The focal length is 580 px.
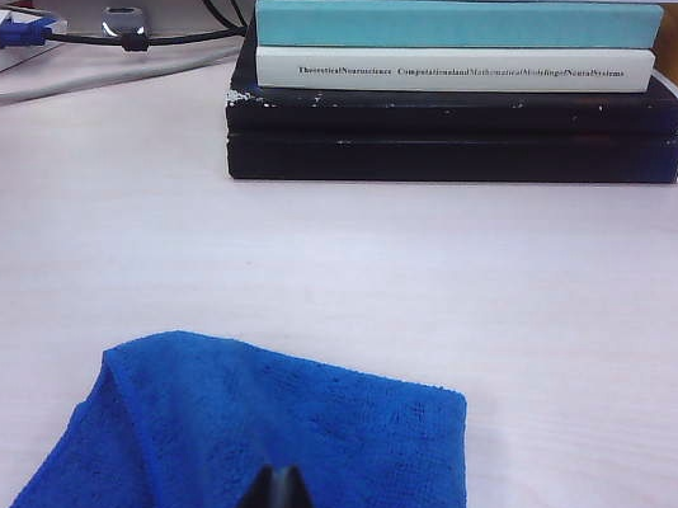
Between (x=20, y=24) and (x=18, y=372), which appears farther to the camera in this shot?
(x=20, y=24)

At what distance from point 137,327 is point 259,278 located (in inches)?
2.57

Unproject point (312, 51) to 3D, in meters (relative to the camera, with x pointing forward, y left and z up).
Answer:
(0.367, 0.017, 0.129)

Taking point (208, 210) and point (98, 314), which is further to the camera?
point (208, 210)

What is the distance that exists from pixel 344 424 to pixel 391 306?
0.09 meters

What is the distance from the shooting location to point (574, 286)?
305 millimetres

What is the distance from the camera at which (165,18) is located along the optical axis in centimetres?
57.9

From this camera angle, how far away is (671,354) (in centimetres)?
27.0

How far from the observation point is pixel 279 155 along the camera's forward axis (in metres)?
0.37

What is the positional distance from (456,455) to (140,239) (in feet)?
0.70

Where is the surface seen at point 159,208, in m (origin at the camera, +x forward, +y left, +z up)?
(0.352, 0.110, 0.028)

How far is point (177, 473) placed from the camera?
0.19m

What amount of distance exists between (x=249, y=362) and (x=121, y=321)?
0.312ft

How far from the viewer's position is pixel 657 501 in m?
0.21

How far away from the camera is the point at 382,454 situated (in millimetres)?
201

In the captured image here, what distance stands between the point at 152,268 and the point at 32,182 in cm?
12.9

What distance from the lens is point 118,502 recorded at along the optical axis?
19.7 cm

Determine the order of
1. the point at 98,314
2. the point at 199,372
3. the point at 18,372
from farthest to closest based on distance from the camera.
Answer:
1. the point at 98,314
2. the point at 18,372
3. the point at 199,372

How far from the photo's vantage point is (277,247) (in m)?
0.33

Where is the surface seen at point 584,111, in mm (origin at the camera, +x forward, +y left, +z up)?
(368, -155, 90)

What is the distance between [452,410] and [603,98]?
0.844 feet

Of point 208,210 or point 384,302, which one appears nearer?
point 384,302

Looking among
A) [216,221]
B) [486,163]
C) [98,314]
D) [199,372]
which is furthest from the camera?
[486,163]
